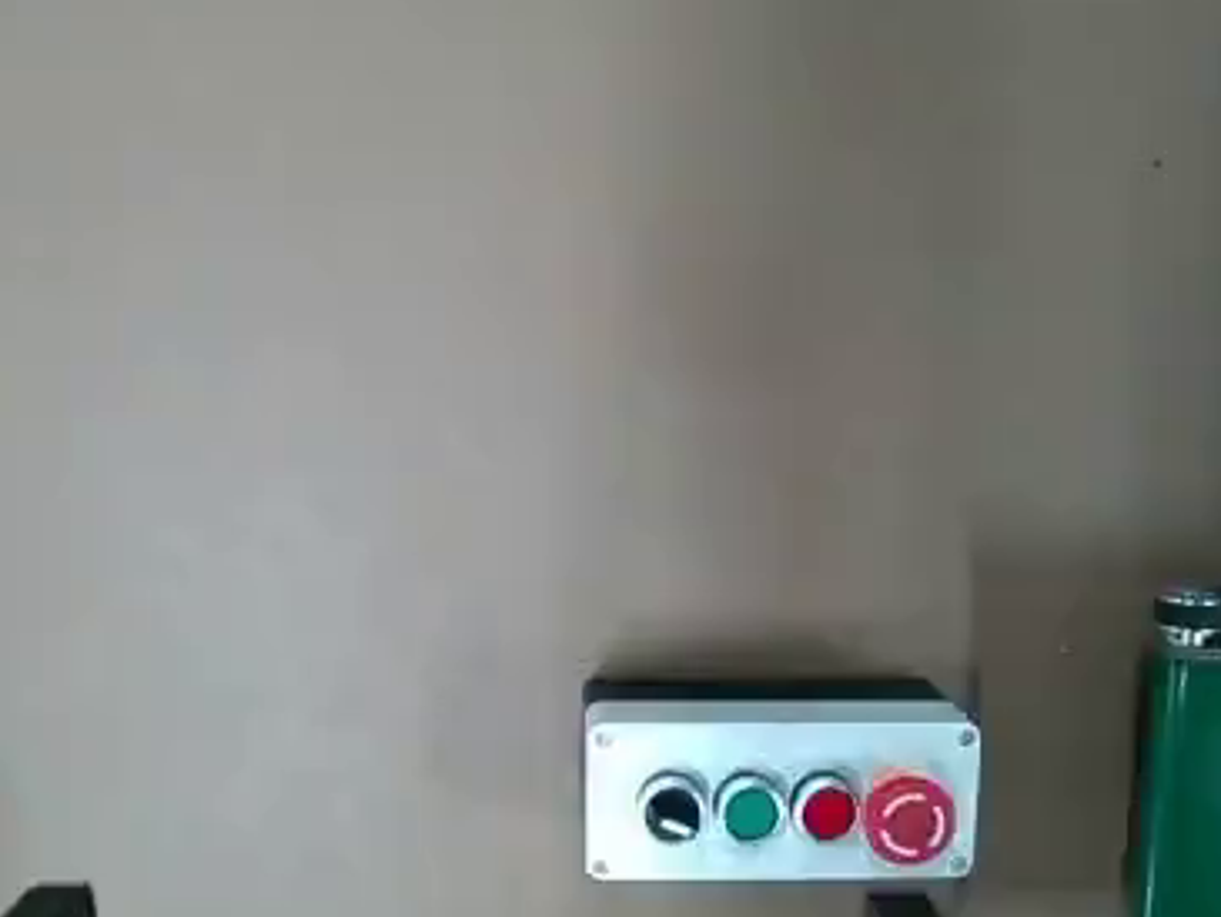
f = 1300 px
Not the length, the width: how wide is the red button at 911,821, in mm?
roughly 37 mm
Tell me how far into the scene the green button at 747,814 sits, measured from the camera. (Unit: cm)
roughly 55.2 cm
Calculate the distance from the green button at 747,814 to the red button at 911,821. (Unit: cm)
roughly 6.9 cm
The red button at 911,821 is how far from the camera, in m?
roughly 0.546 m
